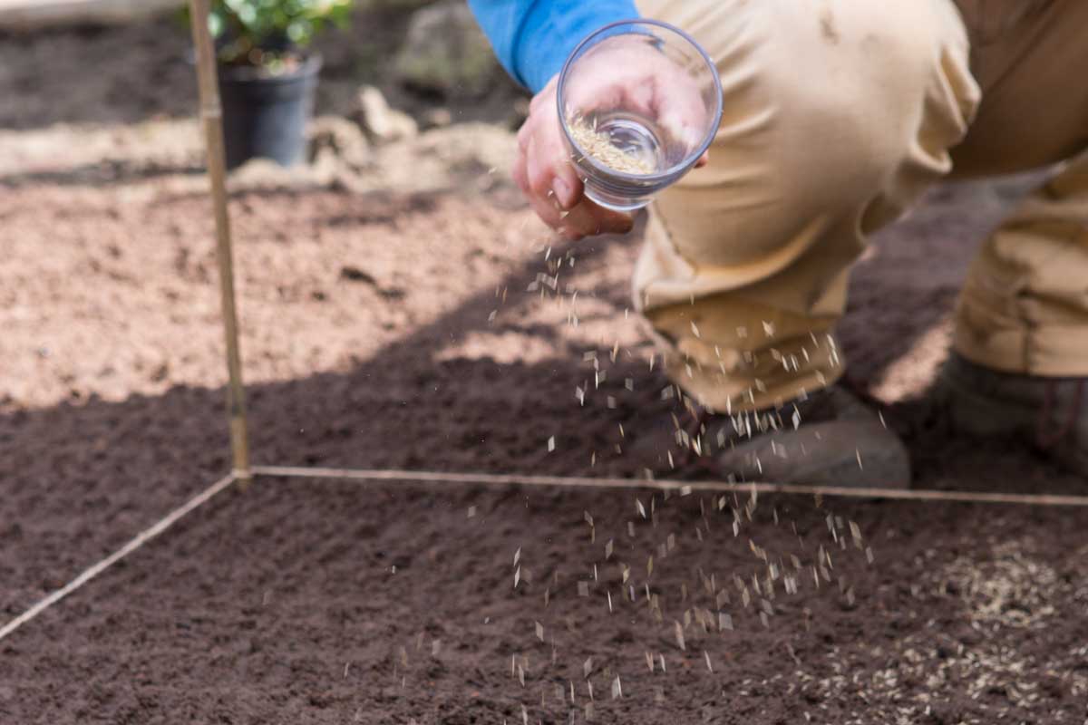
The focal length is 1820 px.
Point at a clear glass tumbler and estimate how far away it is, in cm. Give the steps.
Pixel: (637, 109)
Edge pixels: (614, 208), (659, 22)
Size in the image = √((659 − 614)² + (208 − 22)²) = 191 px
Physical size ≈ 9.0 cm
Distance = focal length × physical size / size in the image = 1820 × 9.0 / 191 = 85.8 cm
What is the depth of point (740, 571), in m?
1.04
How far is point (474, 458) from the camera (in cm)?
116.9
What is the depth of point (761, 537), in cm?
107.7
